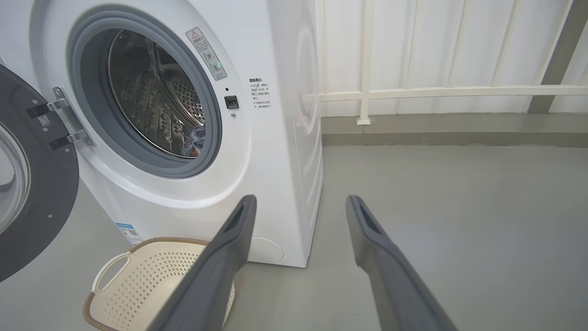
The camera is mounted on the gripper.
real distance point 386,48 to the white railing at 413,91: 236 millimetres
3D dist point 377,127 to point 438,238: 652 millimetres
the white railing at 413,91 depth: 1056 millimetres
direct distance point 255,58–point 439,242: 653 millimetres
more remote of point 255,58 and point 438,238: point 438,238
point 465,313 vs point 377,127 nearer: point 465,313
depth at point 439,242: 612 millimetres
